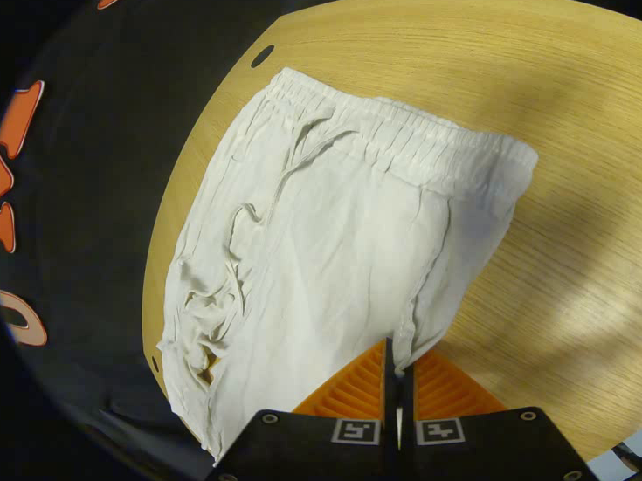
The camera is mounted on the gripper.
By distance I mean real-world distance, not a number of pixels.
The straight-line distance between the spot at pixel (473, 340) and the spot at pixel (183, 97) is 61.6 cm.
Straight-line distance, the spot at pixel (362, 427) to the spot at pixel (222, 61): 64.7 cm.
As far as I can tell, the spot at pixel (222, 61) is 44.4 cm from the camera.
Comparing the spot at pixel (514, 87) and the spot at pixel (362, 427), the smaller distance from the camera belongs to the spot at pixel (362, 427).
As far as I can tell, the spot at pixel (379, 122) is 16.1 cm from the camera.
The real-world distance between the spot at pixel (379, 122) and the spot at pixel (478, 223) is approximately 9.7 cm.
When the spot at pixel (183, 97) and the spot at pixel (478, 223) are compared by camera distance, the farther is the spot at pixel (183, 97).
